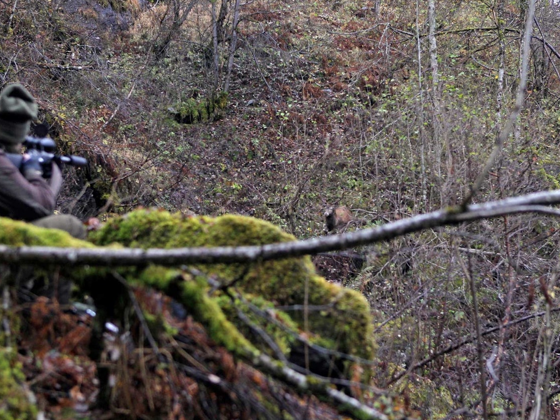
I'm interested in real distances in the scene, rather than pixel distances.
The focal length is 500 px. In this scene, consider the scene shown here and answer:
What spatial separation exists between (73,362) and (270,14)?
16675 mm

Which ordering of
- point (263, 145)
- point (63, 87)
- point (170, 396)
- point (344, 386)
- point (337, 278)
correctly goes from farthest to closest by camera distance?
point (263, 145) → point (63, 87) → point (337, 278) → point (344, 386) → point (170, 396)

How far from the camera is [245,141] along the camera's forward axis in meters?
14.7

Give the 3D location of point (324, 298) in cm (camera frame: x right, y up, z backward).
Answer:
(26, -52, -294)

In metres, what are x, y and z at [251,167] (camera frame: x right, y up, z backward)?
(-0.80, 1.16, -13.84)

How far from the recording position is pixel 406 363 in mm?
6686

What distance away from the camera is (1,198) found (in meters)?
3.11

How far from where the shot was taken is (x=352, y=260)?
374 inches

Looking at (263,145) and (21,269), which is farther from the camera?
(263,145)

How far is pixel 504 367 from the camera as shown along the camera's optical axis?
6.56 m

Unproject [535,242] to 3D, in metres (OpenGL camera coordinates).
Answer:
(3.95, -0.50, -7.66)

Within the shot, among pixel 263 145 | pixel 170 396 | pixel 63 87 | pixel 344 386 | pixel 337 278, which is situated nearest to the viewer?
pixel 170 396

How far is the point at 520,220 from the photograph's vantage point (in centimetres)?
687

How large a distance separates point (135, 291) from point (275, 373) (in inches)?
27.9

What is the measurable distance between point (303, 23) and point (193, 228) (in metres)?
16.4

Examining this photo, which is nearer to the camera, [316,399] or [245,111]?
[316,399]

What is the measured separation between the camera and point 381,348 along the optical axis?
6283mm

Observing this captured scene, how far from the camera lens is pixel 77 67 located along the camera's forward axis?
419 inches

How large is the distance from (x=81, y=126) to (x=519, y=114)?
29.5 ft

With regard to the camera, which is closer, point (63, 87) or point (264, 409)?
point (264, 409)

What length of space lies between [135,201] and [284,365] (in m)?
8.28

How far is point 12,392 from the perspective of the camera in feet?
6.86

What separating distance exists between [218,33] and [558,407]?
13.5 m
